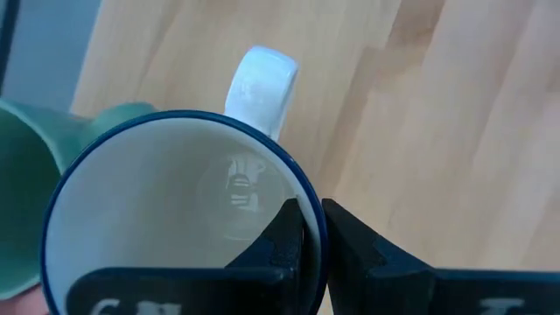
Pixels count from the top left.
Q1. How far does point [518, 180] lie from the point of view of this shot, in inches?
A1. About 12.9 in.

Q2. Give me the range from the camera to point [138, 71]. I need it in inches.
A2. That's 14.1 in.

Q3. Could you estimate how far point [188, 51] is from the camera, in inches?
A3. That's 13.9 in.

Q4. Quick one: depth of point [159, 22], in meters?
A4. Roughly 0.352 m from the viewpoint.

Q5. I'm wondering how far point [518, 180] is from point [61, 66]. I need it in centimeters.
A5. I get 158.7 cm.

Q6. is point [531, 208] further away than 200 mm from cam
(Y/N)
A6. Y

